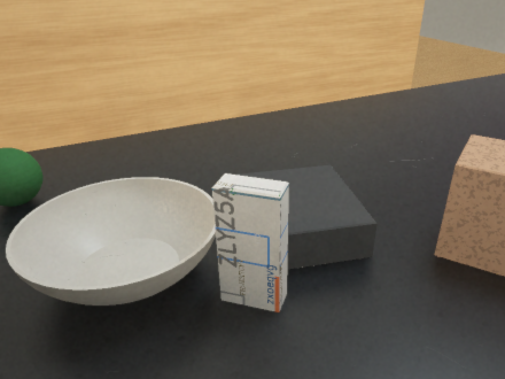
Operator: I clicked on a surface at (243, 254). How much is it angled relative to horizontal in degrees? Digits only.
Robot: 90
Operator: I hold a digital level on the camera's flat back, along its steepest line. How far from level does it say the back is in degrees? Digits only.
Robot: 62
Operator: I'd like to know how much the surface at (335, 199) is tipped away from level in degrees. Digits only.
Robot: 0
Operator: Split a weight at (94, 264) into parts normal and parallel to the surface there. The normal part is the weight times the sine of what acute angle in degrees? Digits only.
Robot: 90
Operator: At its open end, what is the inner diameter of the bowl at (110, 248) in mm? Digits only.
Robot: 99
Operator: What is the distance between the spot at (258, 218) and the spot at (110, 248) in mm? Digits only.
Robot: 112
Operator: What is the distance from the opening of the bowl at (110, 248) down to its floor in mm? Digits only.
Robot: 29
